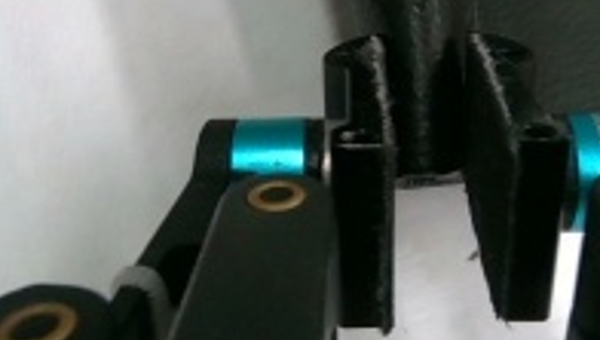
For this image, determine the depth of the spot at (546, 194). 81 millimeters.
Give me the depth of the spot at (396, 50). 104 millimeters.
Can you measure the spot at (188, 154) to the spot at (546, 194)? 68 millimeters.
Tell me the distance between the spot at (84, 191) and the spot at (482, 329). 76 millimeters.
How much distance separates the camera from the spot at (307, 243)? 68 millimeters.
